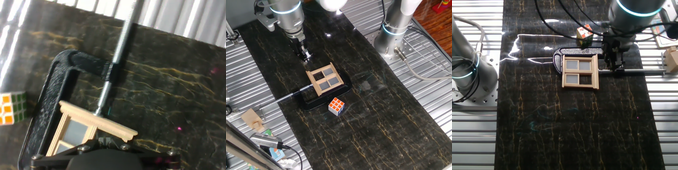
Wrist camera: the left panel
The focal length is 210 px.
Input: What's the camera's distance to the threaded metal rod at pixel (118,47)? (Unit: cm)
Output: Maybe 38.8 cm.
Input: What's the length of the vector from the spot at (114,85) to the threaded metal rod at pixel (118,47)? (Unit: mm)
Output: 73 mm
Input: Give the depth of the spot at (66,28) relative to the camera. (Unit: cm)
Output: Approximately 41.0 cm.
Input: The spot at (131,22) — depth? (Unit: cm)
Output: 39.0 cm.
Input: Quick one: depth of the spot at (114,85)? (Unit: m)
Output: Estimated at 0.408 m.
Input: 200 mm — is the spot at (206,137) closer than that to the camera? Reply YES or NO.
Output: NO
